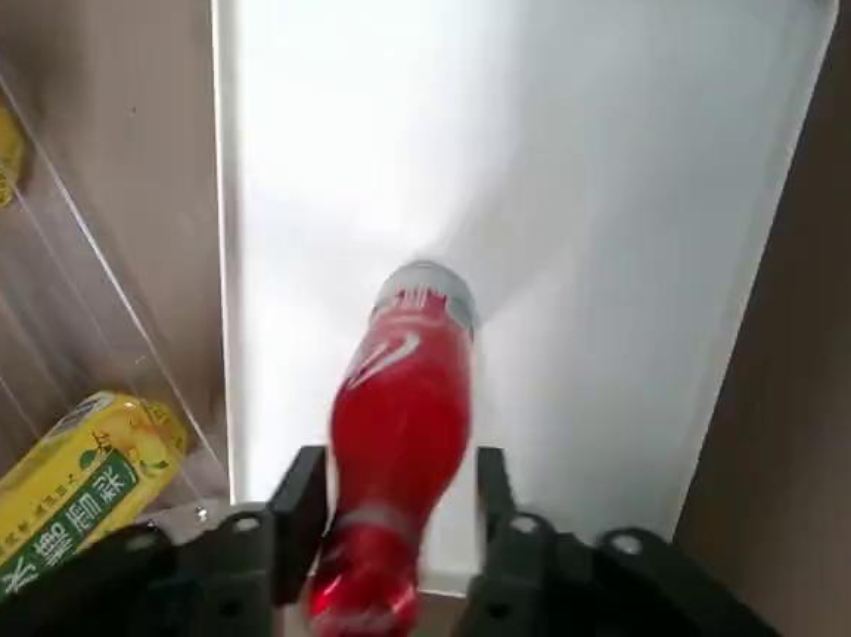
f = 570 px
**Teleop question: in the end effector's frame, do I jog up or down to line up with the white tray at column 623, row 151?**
Up

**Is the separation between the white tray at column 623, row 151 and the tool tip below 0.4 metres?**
Yes

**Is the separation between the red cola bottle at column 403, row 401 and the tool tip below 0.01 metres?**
No

